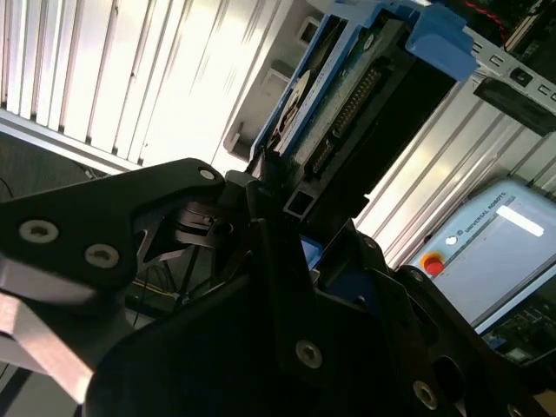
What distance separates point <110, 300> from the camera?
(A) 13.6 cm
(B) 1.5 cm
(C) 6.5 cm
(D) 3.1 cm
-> (C)
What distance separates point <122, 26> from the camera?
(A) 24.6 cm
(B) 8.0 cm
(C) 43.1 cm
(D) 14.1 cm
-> (C)
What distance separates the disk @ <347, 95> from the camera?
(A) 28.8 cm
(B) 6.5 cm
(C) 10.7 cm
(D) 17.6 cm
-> (C)
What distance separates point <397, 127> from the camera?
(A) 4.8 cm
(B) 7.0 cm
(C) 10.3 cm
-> (C)
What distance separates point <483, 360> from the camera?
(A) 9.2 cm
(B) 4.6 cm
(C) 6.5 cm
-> (A)
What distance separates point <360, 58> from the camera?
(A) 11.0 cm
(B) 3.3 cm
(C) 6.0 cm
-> (A)
